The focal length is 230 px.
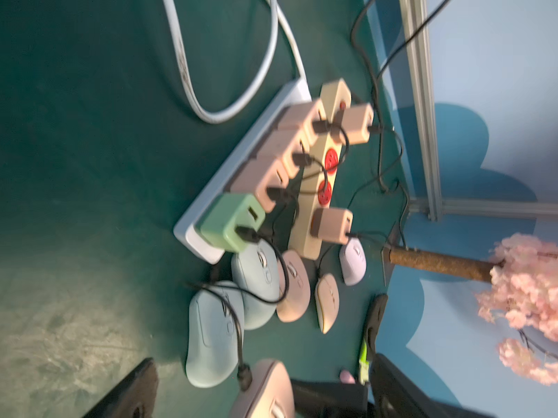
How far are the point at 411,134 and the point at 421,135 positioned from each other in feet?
0.259

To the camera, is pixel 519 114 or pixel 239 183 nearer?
pixel 239 183

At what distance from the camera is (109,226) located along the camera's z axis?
16.6cm

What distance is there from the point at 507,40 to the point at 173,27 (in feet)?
1.836

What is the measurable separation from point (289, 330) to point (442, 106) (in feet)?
1.875

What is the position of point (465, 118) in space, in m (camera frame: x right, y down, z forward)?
(0.424, -0.191, 0.583)

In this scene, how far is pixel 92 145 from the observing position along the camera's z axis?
15.6cm

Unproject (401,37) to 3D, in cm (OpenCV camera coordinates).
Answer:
(23.1, -30.4, 48.9)

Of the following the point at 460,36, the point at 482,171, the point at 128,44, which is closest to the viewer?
the point at 128,44

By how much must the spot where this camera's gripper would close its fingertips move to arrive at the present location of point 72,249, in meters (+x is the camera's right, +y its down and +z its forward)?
(-0.136, -0.031, 0.059)

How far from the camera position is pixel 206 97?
0.223m

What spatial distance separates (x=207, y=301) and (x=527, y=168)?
0.829 metres

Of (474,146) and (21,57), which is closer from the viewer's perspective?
(21,57)

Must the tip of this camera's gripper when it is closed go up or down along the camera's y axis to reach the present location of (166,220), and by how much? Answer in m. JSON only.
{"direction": "up", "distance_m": 0.047}

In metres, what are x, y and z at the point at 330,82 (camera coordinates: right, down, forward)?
(0.079, -0.184, 0.388)

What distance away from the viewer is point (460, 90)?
53.6 centimetres

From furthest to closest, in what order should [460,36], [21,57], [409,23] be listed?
1. [460,36]
2. [409,23]
3. [21,57]

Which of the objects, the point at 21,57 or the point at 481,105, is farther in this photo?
the point at 481,105

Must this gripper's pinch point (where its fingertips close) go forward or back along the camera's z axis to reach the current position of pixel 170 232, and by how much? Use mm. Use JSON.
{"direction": "forward", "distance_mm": 112}

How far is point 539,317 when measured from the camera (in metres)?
0.511

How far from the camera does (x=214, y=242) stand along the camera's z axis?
18.6 cm

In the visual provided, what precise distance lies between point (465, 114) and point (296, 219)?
19.89 inches

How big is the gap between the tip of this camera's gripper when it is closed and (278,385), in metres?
0.093

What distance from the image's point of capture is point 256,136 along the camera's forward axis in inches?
9.56

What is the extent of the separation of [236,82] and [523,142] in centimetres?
69.3

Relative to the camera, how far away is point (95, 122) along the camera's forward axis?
157 millimetres

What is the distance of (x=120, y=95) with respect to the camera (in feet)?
0.551
